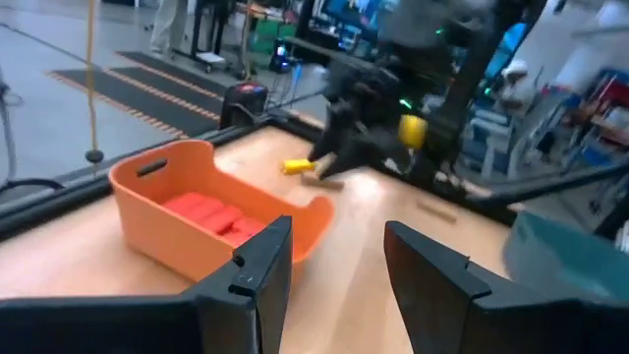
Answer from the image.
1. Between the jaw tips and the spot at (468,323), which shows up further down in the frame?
the spot at (468,323)
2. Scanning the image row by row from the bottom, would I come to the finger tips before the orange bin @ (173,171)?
yes
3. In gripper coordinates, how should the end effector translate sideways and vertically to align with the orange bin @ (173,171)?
left: 7.3 in / down: 2.6 in
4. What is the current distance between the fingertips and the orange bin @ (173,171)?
approximately 13.0 in
